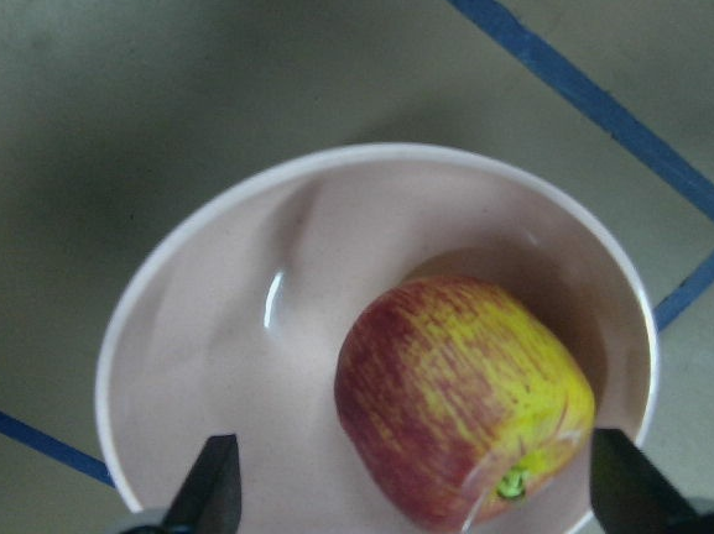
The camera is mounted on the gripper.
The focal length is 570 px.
The gripper-frame move from the fingertips to the apple at pixel (x=462, y=398) is 13 millimetres right, 15 millimetres up and 5 millimetres back.
For a straight-on approach to the pink bowl at pixel (x=213, y=349), shift the end effector 65 millimetres left and 15 millimetres up.
Looking down the gripper's axis, the fingertips are behind the pink bowl at pixel (x=213, y=349) by 40 millimetres.
